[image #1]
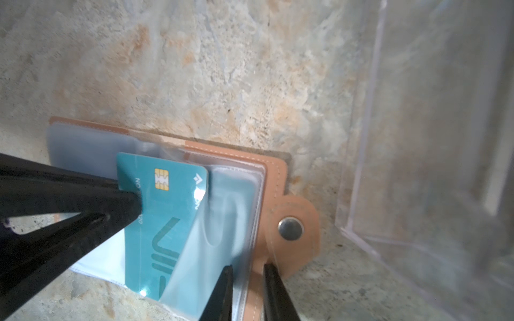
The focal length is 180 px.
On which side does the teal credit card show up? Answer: Left
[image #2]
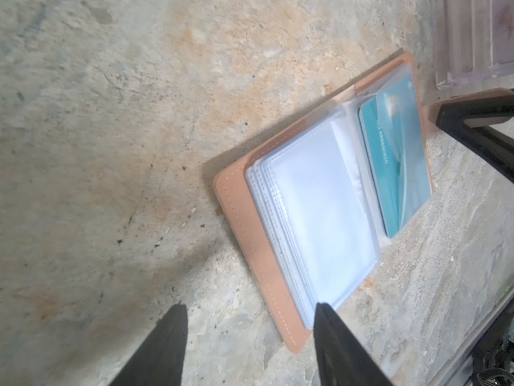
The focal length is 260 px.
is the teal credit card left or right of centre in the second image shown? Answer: Right
